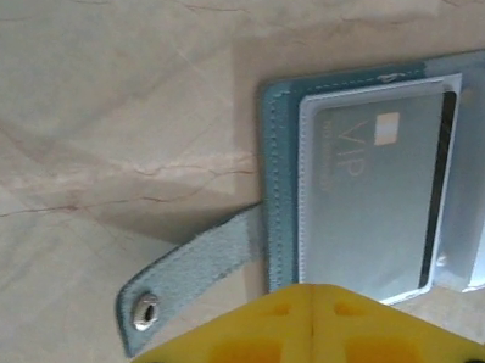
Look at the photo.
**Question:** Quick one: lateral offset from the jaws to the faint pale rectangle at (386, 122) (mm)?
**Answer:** 25 mm to the right.

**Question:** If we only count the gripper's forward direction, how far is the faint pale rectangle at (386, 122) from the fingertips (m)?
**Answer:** 0.071 m.

